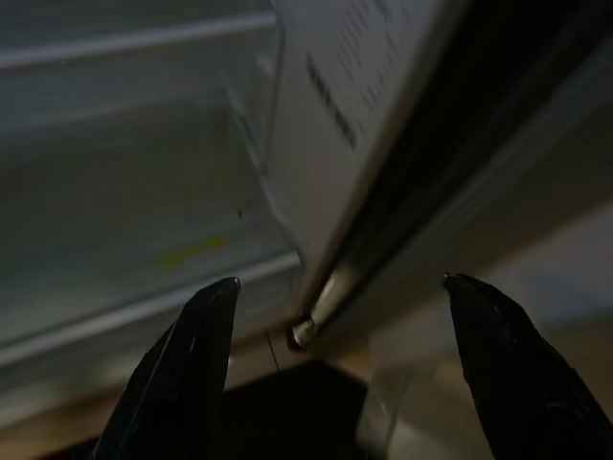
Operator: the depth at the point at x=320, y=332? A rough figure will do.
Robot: approximately 51 cm
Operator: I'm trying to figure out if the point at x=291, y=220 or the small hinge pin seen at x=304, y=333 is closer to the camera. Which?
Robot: the point at x=291, y=220
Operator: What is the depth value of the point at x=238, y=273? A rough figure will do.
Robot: approximately 40 cm
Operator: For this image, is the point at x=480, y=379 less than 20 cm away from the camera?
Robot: yes
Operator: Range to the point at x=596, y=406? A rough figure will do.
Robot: approximately 6 cm
